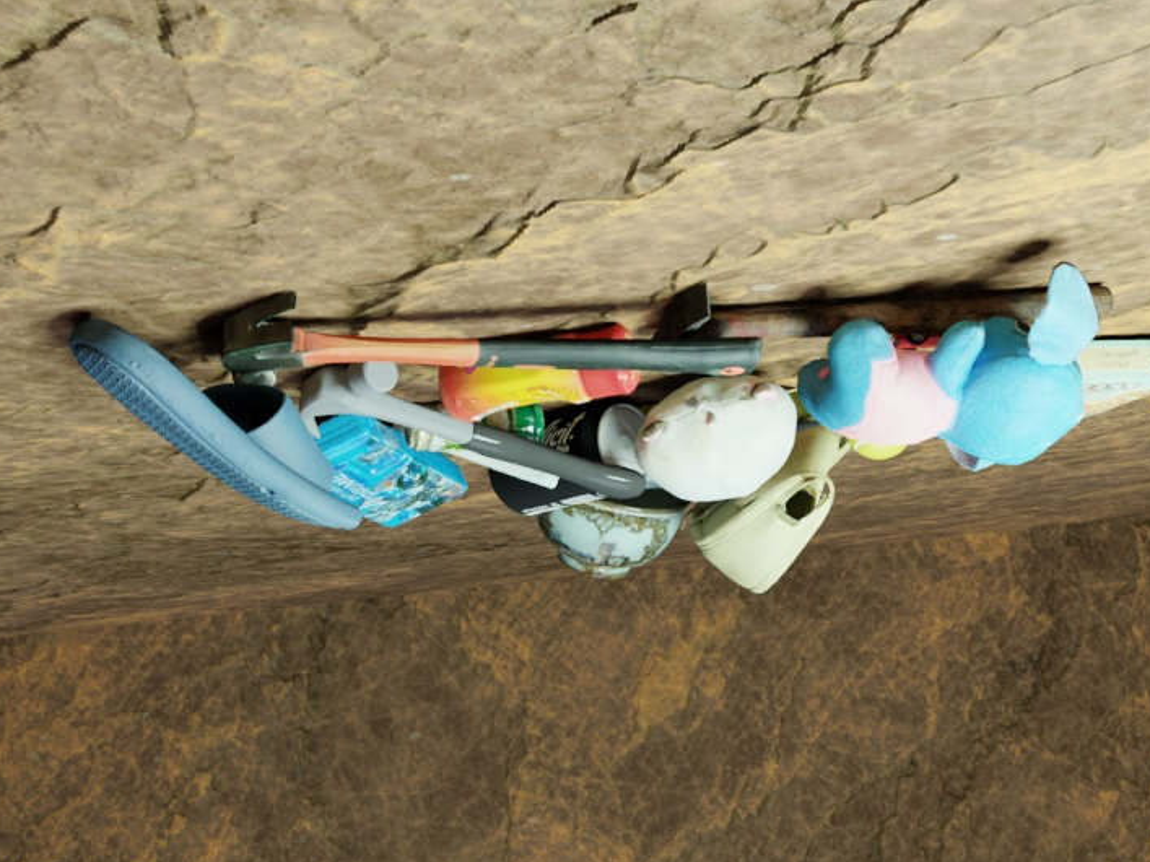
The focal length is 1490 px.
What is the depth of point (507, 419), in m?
1.20
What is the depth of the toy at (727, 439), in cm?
126.1
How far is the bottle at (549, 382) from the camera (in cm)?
103.0
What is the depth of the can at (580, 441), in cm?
131.7
